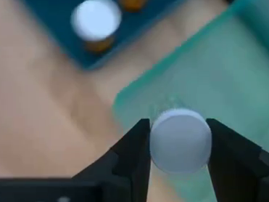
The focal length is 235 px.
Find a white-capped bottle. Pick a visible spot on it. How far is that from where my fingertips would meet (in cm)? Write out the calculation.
Where the fingertips would meet: at (174, 136), depth ≈ 10.9 cm
White-capped bottle: at (179, 140), depth ≈ 9.2 cm
Forward = object depth - fingertip depth = 9.2 - 10.9 = -1.7 cm
Right of the fingertips ≈ 0.0 cm
Down from the fingertips ≈ -0.1 cm
Total distance = √(forward² + right² + down²) = √((-1.7)² + 0.0² + (-0.1)²) = 1.7 cm
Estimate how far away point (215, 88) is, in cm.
33.7
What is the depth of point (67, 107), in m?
0.29
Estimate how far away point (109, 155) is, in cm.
7.6
